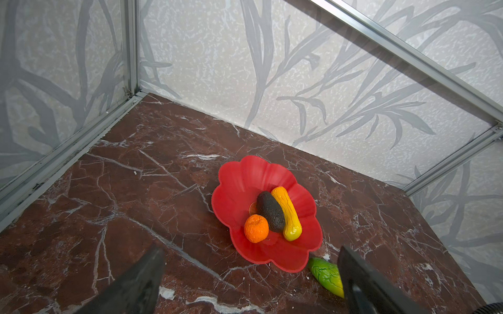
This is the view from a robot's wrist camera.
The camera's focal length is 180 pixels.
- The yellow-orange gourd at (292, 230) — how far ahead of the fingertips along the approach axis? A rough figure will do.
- Approximately 201 mm
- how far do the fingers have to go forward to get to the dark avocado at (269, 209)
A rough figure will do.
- Approximately 221 mm
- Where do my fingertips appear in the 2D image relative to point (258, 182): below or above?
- Below
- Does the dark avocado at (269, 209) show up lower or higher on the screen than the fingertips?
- Higher
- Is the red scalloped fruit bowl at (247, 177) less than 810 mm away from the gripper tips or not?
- Yes
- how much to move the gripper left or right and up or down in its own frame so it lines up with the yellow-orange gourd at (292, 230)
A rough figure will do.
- 90 mm right / 206 mm down
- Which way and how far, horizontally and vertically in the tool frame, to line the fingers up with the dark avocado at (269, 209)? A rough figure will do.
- 44 mm right / 172 mm down
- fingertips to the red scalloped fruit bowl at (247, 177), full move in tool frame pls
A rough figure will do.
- 4 mm left / 159 mm down / 319 mm forward
